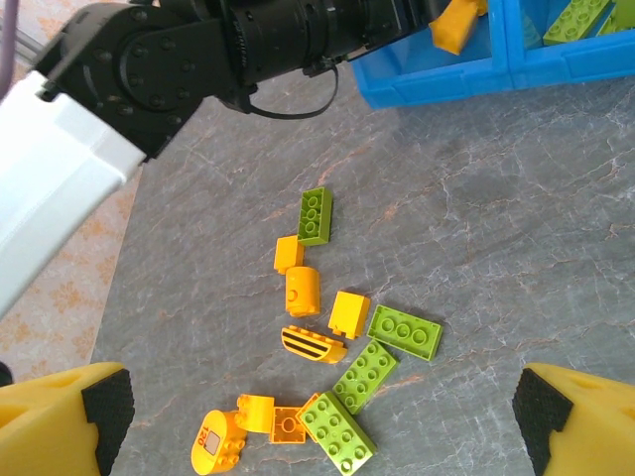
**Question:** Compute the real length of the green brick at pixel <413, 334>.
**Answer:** 2.6in.

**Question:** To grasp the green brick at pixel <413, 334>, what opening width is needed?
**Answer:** 1.2in.

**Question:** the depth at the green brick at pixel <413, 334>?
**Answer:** 13.4in.

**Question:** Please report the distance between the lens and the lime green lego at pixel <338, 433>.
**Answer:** 13.0in.

